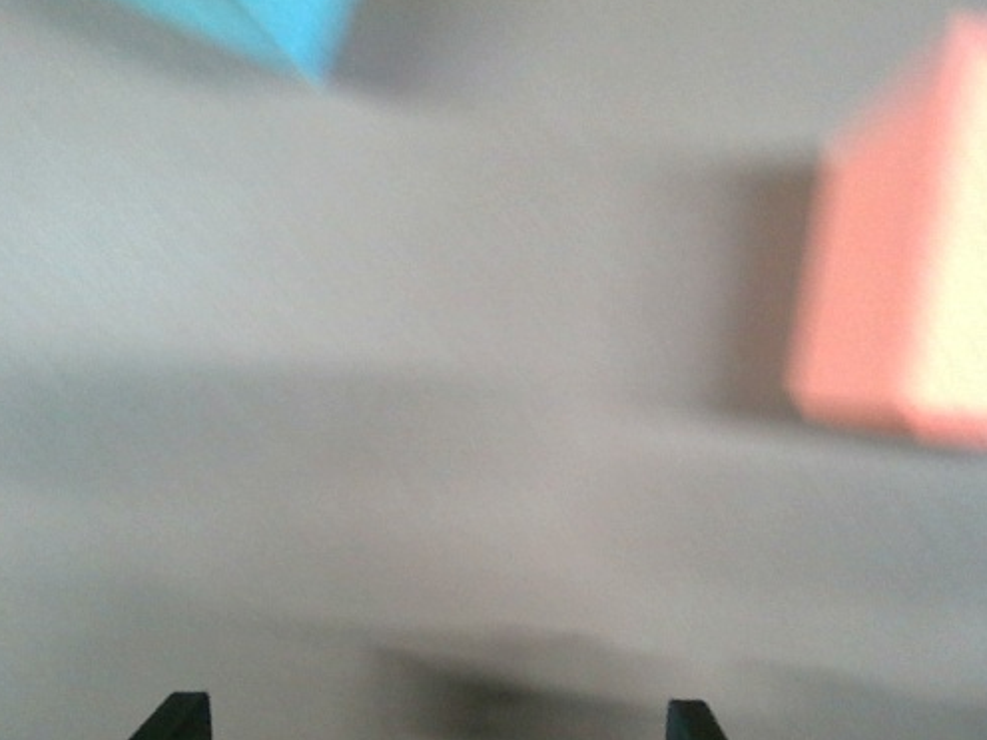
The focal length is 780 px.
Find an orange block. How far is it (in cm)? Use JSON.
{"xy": [958, 312], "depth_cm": 10.7}
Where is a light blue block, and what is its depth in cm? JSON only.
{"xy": [280, 12], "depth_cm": 15.5}
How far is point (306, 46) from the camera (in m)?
0.17
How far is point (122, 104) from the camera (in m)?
0.19
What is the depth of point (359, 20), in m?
0.18
